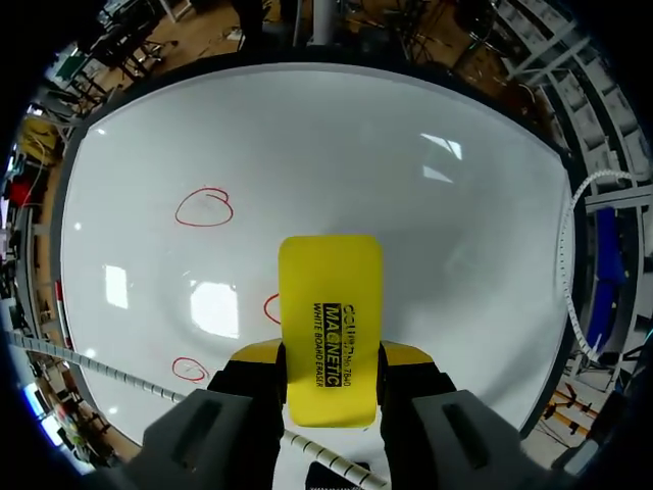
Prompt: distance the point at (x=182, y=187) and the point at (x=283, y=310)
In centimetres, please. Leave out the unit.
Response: 15.4

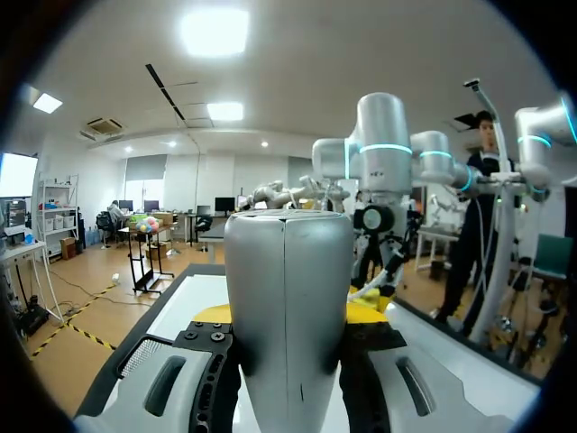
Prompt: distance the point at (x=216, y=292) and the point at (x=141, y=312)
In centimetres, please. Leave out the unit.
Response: 160.0

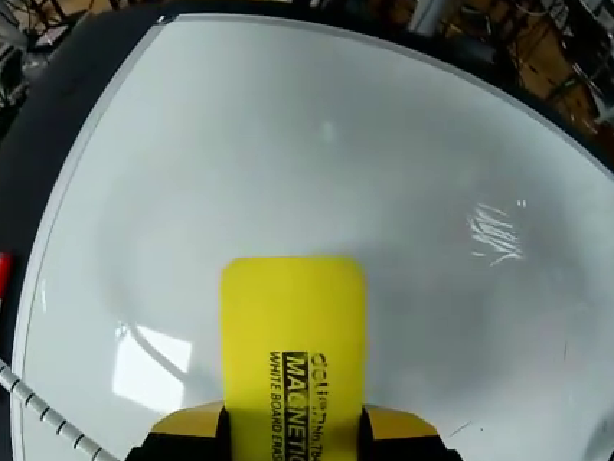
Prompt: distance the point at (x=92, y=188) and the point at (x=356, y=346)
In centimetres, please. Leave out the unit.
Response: 21.4

